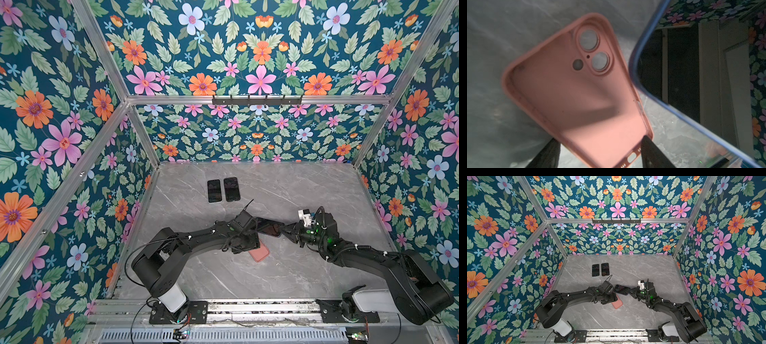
Question: Would moving the gripper 38mm in its pointing direction leave it still before the pink phone case @ (586,98)?
[a] No [b] Yes
Answer: a

Question: State the lateral offset of the pink phone case @ (586,98) with respect to the gripper tips.
Answer: 12mm left

Question: Where is the pink phone case @ (586,98) vertically relative to where my hand is pointing, in the wrist camera image?
[a] 31mm up [b] 31mm down
Answer: a

